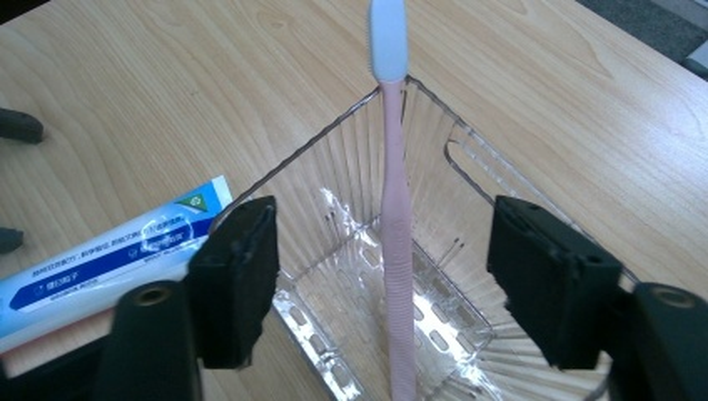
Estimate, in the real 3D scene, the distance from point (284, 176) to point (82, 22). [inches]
12.4 inches
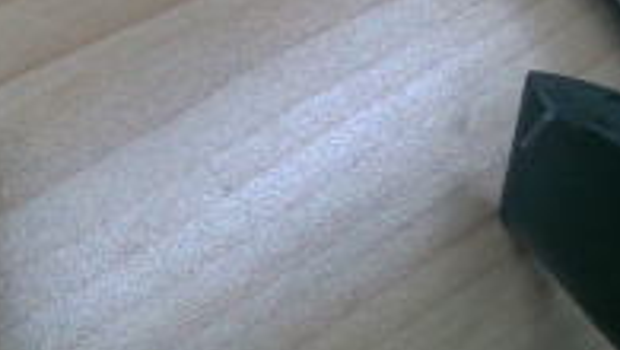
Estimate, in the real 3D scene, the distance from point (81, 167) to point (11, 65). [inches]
0.8 inches
